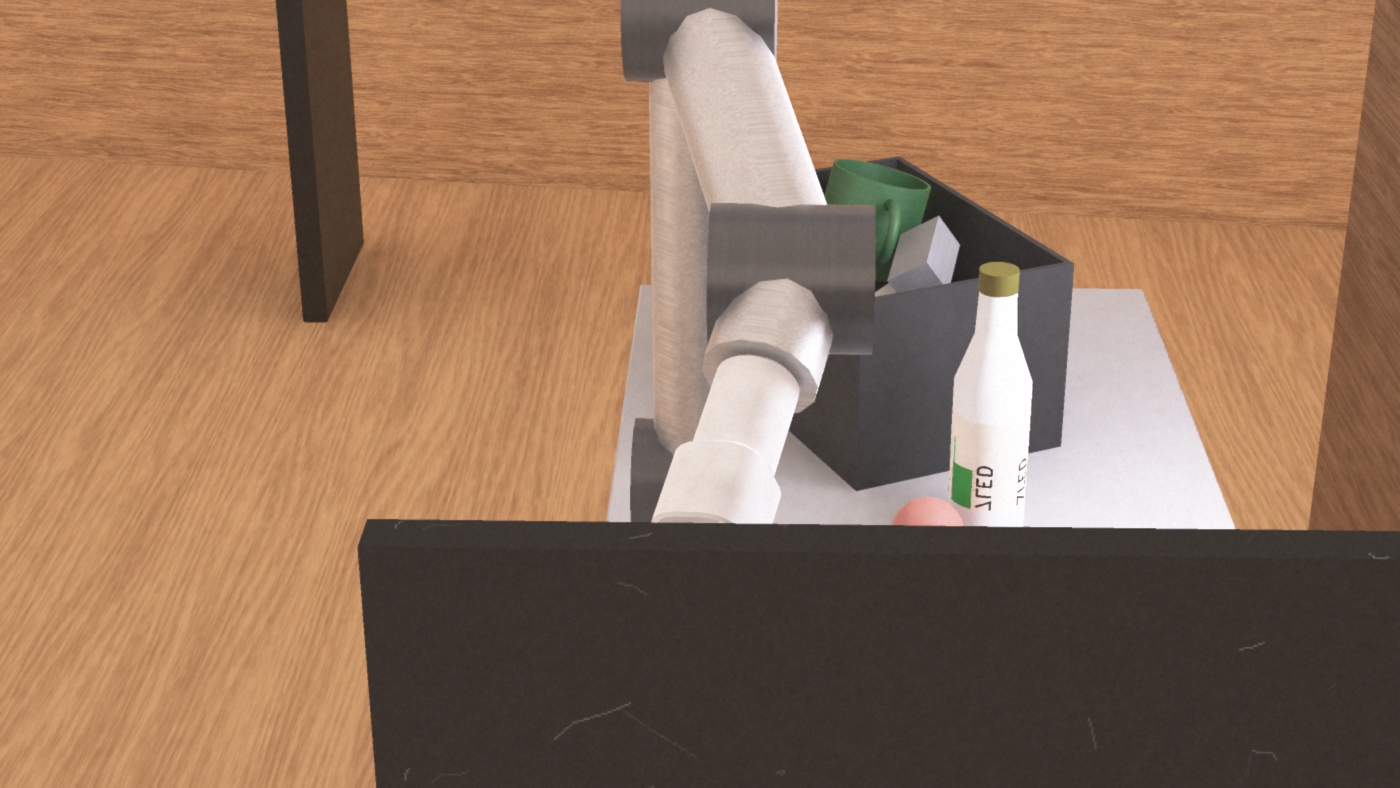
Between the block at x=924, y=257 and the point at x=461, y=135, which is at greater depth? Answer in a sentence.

That's the point at x=461, y=135.

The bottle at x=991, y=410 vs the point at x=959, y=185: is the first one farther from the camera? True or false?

false

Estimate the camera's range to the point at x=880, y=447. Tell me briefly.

1.85m or so.

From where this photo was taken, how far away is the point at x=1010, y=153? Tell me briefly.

Roughly 4.79m from the viewpoint.

